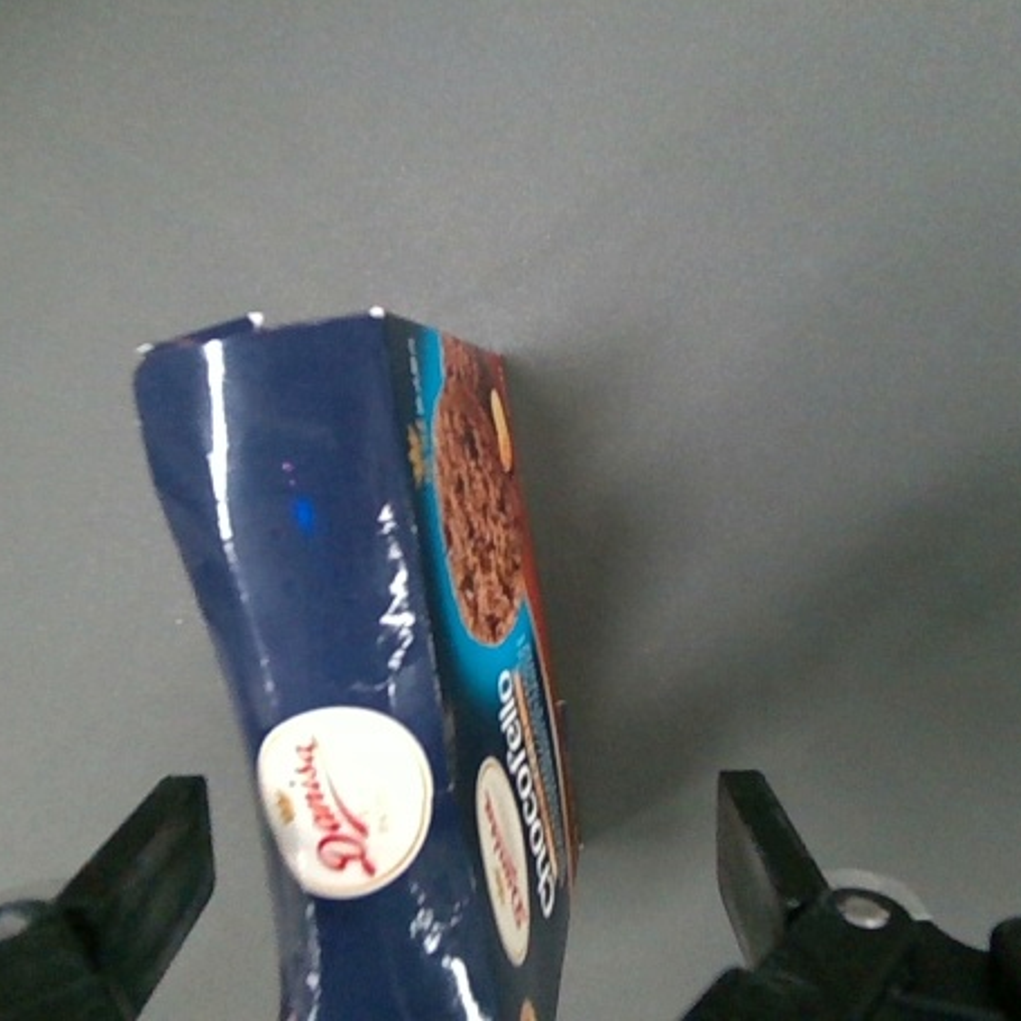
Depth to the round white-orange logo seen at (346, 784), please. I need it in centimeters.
The depth is 11.3 cm.

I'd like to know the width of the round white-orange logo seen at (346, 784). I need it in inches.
I'd say 0.9 in.

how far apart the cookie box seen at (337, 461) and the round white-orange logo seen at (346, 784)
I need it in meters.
About 0.042 m, straight-line.

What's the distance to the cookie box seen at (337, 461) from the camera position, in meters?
It's 0.110 m away.

